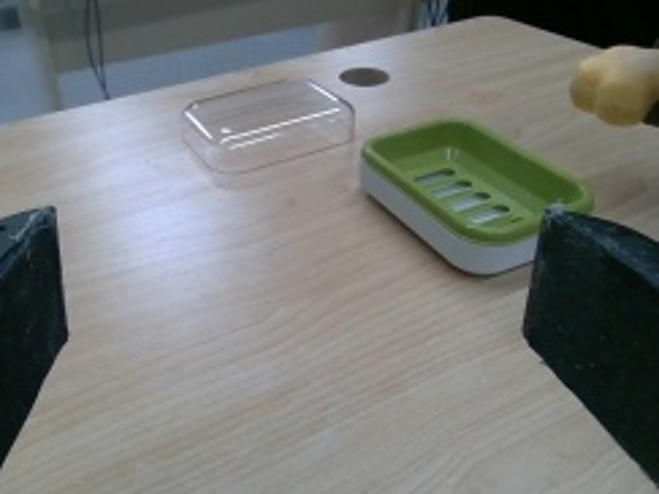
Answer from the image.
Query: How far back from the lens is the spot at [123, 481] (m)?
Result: About 0.245m
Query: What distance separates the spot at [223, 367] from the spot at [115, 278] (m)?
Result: About 0.102m
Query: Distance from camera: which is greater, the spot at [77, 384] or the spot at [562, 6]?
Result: The spot at [562, 6]
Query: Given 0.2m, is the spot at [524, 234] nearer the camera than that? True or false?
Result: False
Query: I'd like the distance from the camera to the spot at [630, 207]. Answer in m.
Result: About 0.424m
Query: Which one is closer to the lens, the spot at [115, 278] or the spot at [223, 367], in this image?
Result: The spot at [223, 367]
